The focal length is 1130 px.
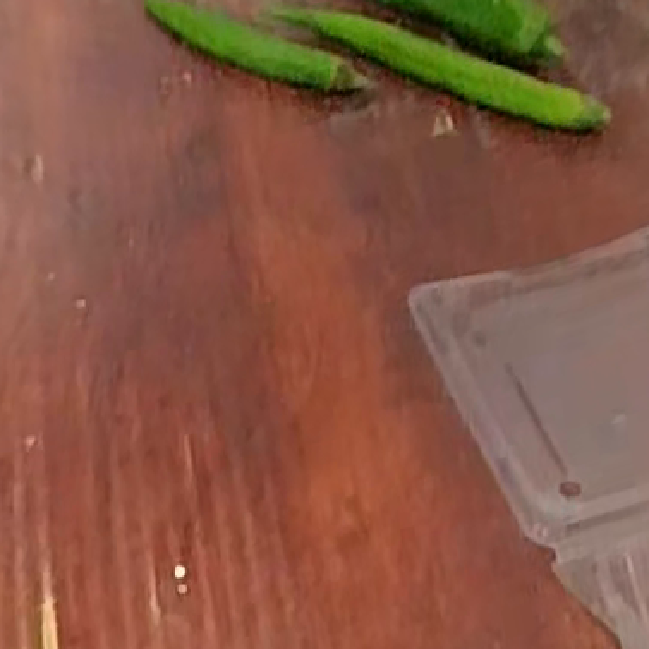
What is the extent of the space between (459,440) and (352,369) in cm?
5.1

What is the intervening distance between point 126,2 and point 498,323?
26.6 cm

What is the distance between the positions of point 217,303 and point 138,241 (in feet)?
0.149

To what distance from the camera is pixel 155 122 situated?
0.504 m

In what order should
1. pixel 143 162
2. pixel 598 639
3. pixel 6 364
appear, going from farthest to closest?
pixel 143 162 → pixel 6 364 → pixel 598 639

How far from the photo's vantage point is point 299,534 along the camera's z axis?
15.17 inches

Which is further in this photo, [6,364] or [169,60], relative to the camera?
[169,60]

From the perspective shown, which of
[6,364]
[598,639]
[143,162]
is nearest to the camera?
[598,639]

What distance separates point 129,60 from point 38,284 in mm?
142

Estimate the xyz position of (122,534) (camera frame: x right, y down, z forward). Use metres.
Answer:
(-0.069, 0.072, 0.383)

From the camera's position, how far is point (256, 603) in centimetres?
36.8

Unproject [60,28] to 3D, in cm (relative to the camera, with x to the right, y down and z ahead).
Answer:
(-12.8, -14.3, 55.7)

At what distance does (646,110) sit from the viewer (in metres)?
0.521

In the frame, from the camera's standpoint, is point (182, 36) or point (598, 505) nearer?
point (598, 505)

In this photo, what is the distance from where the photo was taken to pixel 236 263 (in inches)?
18.28

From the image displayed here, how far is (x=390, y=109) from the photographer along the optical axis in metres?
0.518

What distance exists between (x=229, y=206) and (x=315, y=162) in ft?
0.152

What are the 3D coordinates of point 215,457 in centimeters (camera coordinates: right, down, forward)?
(-3.9, 4.8, 40.3)

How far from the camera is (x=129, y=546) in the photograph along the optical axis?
0.381 meters

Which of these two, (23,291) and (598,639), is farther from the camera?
(23,291)

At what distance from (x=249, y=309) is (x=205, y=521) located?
0.097 m

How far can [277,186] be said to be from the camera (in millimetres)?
491

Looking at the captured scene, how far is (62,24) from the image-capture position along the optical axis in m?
0.559
